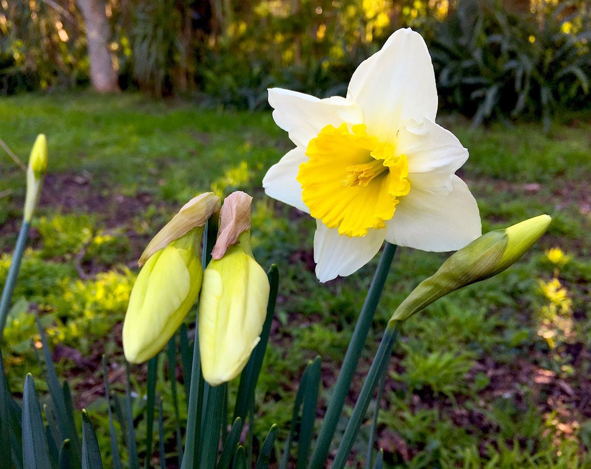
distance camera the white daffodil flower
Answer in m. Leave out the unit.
0.233
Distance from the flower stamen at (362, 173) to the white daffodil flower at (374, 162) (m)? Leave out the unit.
0.010
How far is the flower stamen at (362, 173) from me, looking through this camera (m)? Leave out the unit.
0.227
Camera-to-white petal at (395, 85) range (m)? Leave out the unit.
0.212
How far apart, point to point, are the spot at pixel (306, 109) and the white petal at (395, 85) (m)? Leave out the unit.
0.035
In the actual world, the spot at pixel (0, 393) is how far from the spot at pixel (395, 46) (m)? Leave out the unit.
0.207
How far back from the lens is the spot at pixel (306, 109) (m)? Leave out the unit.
0.218
